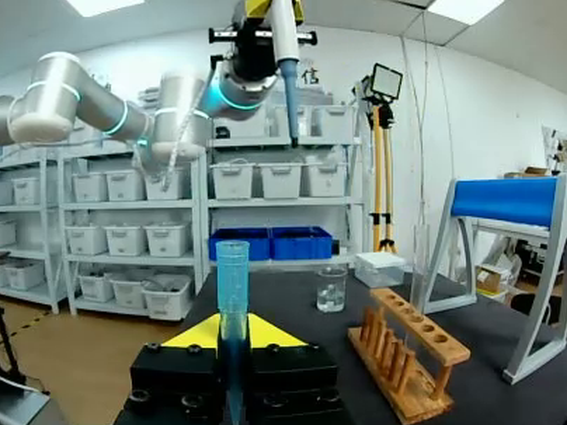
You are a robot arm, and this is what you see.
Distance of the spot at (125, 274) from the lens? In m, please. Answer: It's about 2.189 m away.
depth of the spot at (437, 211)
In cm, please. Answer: The camera is 274.3 cm from the spot at (437, 211).
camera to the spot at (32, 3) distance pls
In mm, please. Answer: Somewhere near 1272 mm.
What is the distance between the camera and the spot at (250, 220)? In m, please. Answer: Looks like 2.559 m.
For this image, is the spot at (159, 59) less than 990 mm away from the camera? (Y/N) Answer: N
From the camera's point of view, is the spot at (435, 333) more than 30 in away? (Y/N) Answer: N
